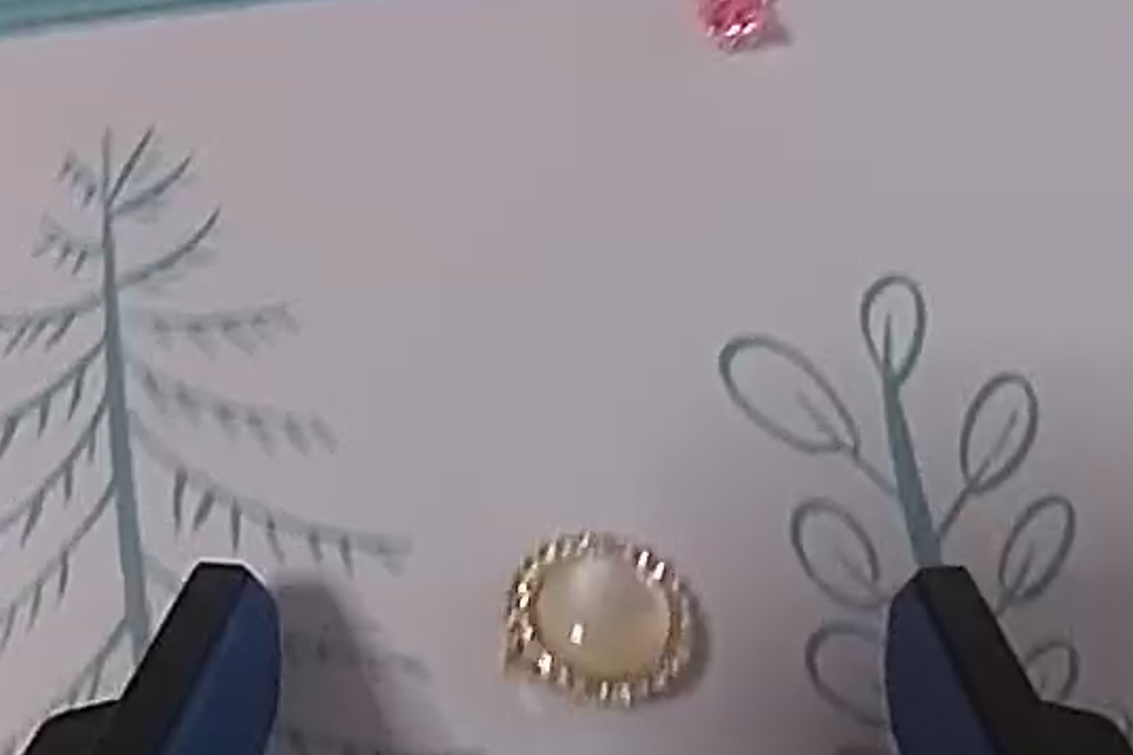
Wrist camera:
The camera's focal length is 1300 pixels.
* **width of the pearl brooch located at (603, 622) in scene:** 0.8 in
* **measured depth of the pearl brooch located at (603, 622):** 5.1 in
